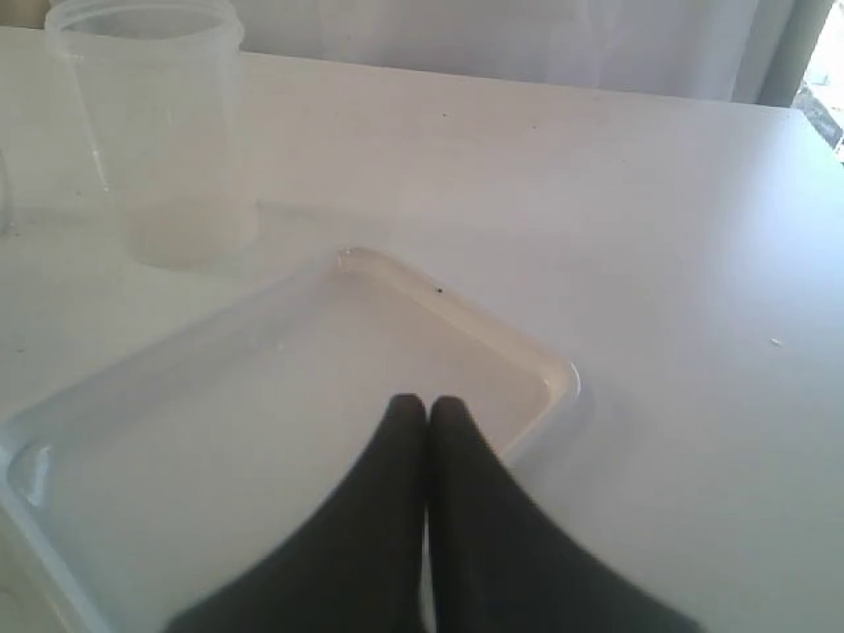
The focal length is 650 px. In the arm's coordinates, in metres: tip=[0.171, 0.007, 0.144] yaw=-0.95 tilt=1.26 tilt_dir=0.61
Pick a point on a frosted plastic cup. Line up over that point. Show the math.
Frosted plastic cup: pixel (165, 133)
Spot straight below the gripper: below the image
Offset right in the image ~ -0.126 m
Offset up in the image ~ 0.231 m
Image right, in the arm's axes = (cos(yaw), sin(yaw)) = (cos(-0.95), sin(-0.95)) = (0.582, -0.813)
Image up, in the arm's axes = (-sin(yaw), cos(yaw)) = (0.813, 0.582)
Move = offset right * image right + offset up * image up = -0.126 * (0.582, -0.813) + 0.231 * (0.813, 0.582) = (0.114, 0.237) m
New position = tip + move = (0.171, 0.007) + (0.114, 0.237) = (0.285, 0.244) m
Length of the move = sqrt(0.114**2 + 0.237**2) = 0.263 m
Lined up already (within 0.02 m)? 0.263 >= 0.02, so no
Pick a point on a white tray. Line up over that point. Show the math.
White tray: pixel (554, 369)
Spot straight below the gripper: below the image
Offset right in the image ~ 0.071 m
Offset up in the image ~ 0.154 m
Image right, in the arm's axes = (cos(yaw), sin(yaw)) = (cos(-0.95), sin(-0.95)) = (0.582, -0.813)
Image up, in the arm's axes = (-sin(yaw), cos(yaw)) = (0.813, 0.582)
Move = offset right * image right + offset up * image up = 0.071 * (0.582, -0.813) + 0.154 * (0.813, 0.582) = (0.167, 0.032) m
New position = tip + move = (0.171, 0.007) + (0.167, 0.032) = (0.338, 0.039) m
Length of the move = sqrt(0.167**2 + 0.032**2) = 0.170 m
Lined up already (within 0.02 m)? 0.170 >= 0.02, so no
